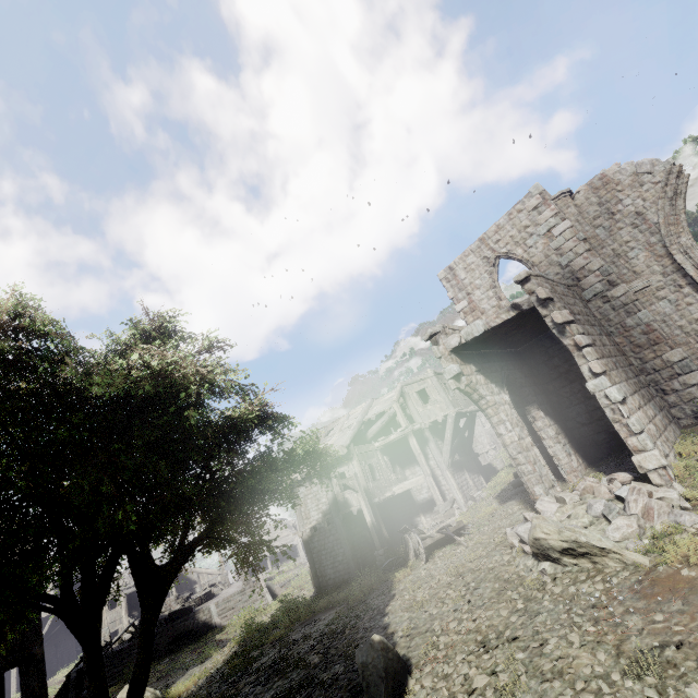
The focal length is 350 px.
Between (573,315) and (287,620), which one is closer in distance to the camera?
(573,315)

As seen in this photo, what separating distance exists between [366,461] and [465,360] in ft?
33.0

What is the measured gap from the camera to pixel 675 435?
34.8ft

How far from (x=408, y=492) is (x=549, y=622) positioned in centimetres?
1669

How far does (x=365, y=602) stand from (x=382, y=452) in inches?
392

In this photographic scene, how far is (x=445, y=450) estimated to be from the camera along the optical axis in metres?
21.2

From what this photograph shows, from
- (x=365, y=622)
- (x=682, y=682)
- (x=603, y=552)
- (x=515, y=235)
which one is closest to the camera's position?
(x=682, y=682)

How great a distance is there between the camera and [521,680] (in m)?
5.00

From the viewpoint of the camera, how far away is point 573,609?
19.5 feet

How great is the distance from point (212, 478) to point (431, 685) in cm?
666

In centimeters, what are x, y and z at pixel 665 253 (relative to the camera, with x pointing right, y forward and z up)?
(1128, 1242, 340)

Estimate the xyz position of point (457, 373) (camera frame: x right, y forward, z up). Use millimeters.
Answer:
(3564, 11461, -806)

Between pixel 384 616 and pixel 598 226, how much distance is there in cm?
1586

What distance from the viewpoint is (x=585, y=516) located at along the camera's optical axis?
8062mm

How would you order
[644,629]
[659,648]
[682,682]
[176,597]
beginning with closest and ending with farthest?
[682,682]
[659,648]
[644,629]
[176,597]

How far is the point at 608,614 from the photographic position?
540cm

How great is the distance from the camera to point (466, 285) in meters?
17.6

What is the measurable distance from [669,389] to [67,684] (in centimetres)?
3452

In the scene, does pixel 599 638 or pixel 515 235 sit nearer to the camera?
pixel 599 638

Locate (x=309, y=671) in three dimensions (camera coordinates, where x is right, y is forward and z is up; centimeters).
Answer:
(-104, 909, -840)

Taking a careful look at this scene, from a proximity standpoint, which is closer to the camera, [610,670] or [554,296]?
[610,670]

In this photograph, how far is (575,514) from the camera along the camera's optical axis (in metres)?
8.30

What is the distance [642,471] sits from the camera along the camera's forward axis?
27.8ft
